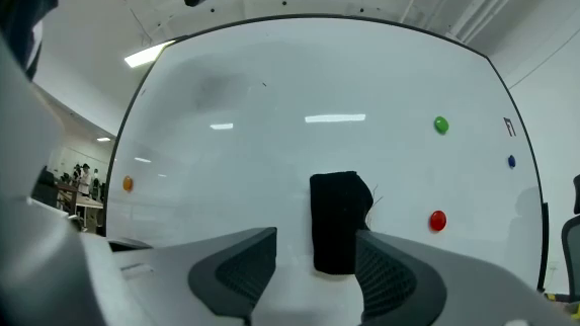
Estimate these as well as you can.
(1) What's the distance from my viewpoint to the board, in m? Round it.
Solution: 0.22
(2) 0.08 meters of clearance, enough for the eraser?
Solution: Yes
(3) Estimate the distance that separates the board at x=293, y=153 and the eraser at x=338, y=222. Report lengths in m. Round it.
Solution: 0.11
